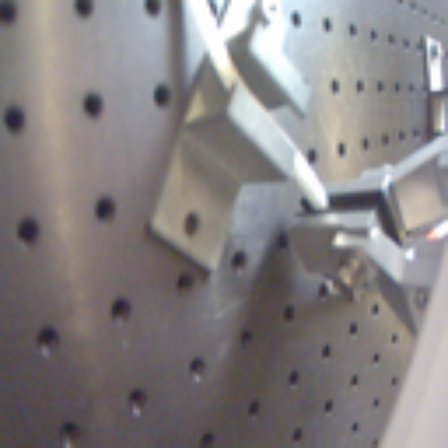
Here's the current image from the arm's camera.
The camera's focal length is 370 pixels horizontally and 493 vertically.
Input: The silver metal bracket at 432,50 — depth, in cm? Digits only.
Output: 24.3
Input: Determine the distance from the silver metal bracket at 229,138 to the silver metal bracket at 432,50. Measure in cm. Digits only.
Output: 22.5
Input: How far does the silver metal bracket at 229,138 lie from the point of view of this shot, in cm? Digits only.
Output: 10.7
